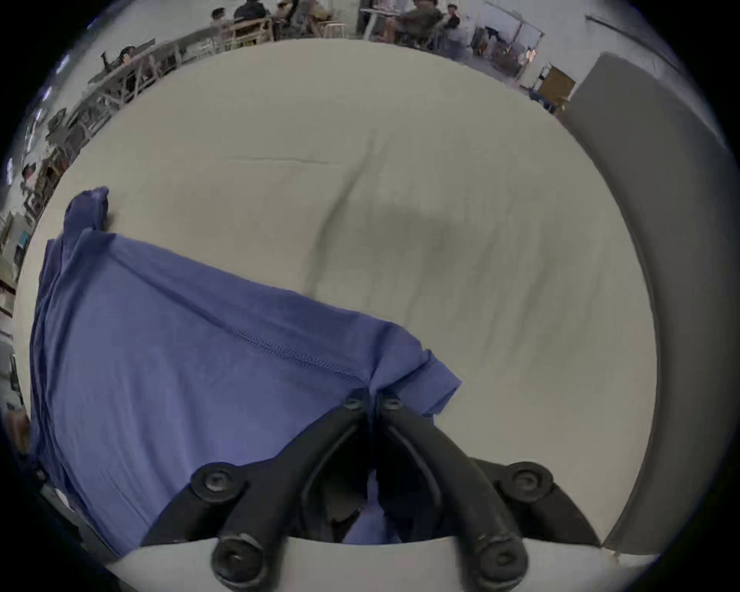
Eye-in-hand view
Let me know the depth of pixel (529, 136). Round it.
0.28 m

